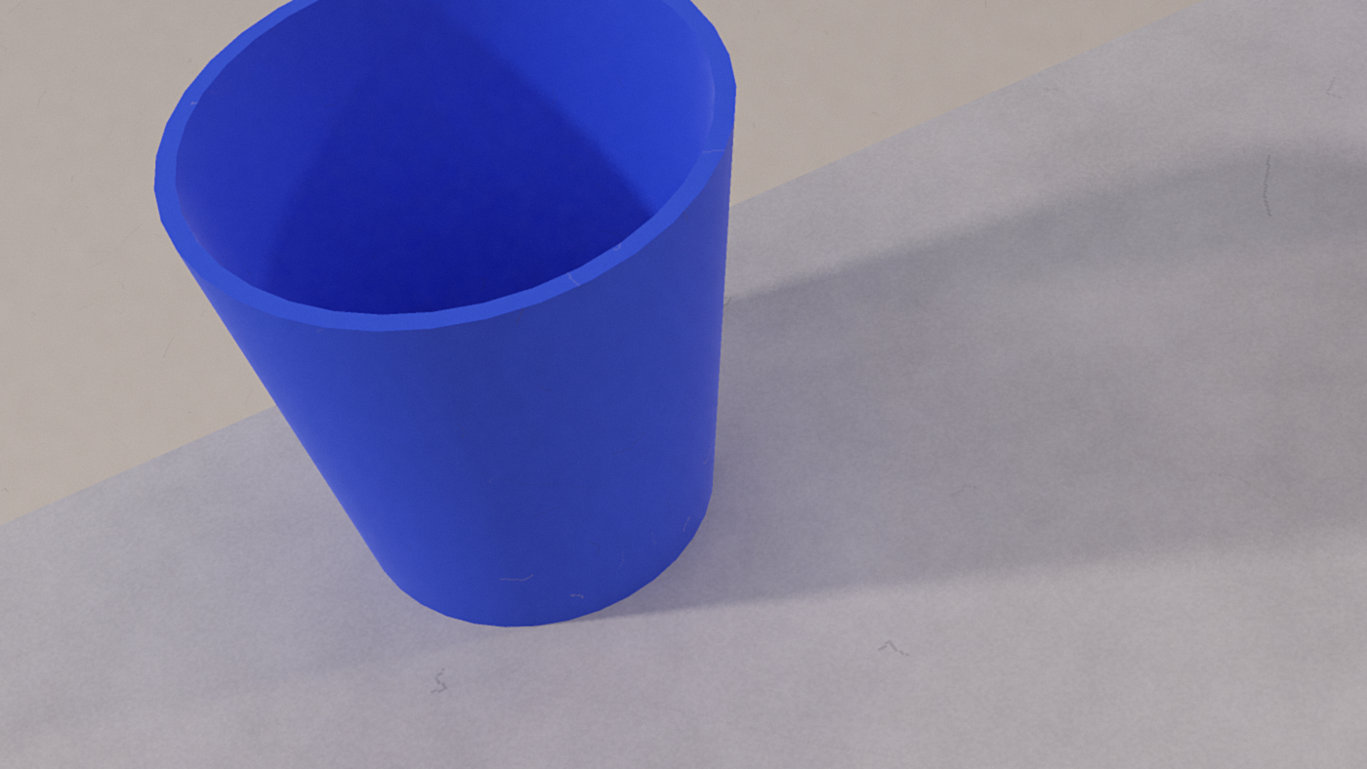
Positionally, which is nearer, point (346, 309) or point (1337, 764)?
point (1337, 764)

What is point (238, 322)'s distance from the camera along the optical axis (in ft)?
1.02

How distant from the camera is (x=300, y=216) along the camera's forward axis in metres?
0.36

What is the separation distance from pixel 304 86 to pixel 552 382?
73mm

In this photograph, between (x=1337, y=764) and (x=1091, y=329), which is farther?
(x=1091, y=329)

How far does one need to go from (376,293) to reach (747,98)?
1.09 m

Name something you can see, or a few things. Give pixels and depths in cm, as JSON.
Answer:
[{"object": "cup", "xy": [466, 203], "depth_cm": 37.6}]

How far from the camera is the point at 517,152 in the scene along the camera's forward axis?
37.1cm

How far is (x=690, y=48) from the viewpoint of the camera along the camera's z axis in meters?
0.33

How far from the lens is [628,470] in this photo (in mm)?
336

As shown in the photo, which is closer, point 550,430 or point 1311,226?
point 550,430

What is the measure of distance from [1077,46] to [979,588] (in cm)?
113.2

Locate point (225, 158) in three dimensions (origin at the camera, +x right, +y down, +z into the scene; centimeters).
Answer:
(-6.7, -3.3, 34.1)

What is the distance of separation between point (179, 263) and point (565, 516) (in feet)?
3.65

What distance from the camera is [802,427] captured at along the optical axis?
38.2cm

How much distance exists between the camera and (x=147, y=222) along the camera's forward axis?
56.64 inches

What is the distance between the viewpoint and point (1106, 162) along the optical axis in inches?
16.41

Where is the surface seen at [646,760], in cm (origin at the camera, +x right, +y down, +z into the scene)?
(-0.5, 5.5, 34.0)
